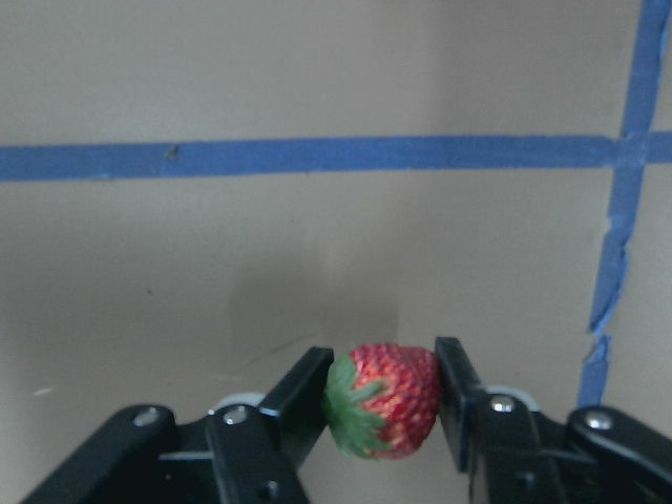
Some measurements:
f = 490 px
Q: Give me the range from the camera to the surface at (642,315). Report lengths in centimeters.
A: The depth is 17.0 cm.
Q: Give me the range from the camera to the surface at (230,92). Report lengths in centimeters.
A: The depth is 13.7 cm.
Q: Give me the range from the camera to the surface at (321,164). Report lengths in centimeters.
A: The depth is 14.5 cm.
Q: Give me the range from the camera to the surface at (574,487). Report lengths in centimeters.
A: The depth is 9.9 cm.
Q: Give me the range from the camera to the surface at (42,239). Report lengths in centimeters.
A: The depth is 14.5 cm.
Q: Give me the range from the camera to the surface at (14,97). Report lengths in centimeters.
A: The depth is 13.2 cm.
